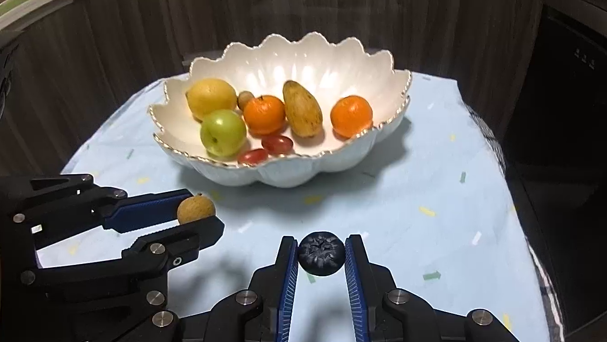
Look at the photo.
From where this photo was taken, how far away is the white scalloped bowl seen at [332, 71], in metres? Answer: 0.369 m
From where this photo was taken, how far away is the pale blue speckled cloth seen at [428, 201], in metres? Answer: 0.231 m
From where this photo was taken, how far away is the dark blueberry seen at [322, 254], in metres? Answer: 0.114 m
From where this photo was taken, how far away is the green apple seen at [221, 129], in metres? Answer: 0.254 m
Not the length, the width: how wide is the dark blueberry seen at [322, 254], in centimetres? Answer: 2.0 cm
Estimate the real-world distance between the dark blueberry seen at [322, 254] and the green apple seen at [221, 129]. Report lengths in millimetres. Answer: 185 mm
